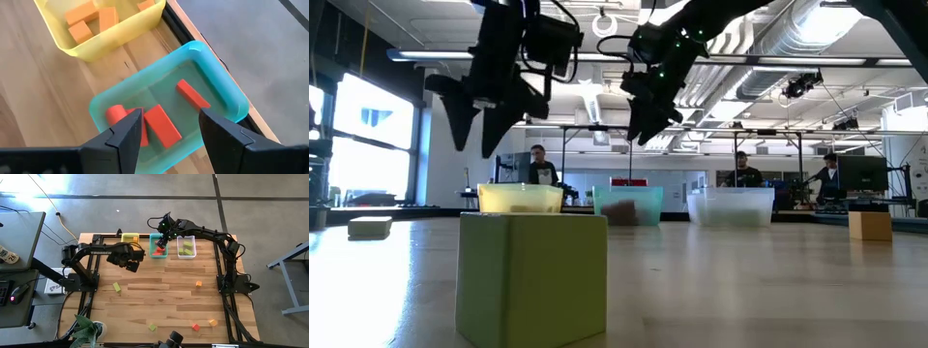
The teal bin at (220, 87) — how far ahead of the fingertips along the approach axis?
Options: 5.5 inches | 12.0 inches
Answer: 5.5 inches
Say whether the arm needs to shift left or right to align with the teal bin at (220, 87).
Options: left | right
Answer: right
